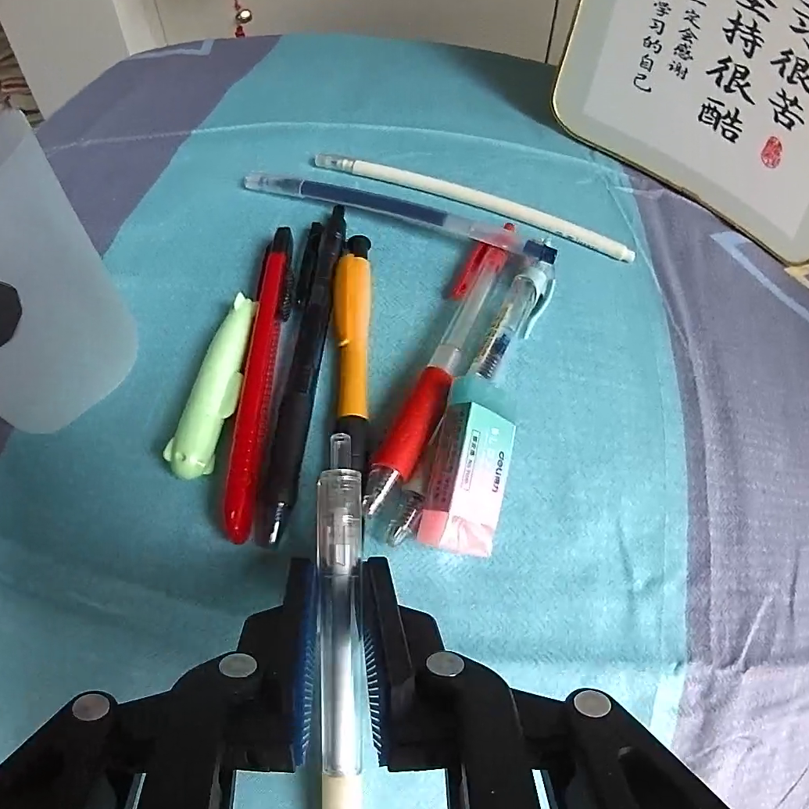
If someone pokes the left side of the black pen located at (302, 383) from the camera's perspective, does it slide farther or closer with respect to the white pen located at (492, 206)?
closer
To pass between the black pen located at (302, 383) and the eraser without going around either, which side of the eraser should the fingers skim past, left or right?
left
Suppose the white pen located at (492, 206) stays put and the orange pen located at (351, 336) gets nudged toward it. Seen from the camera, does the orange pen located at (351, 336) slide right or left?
right
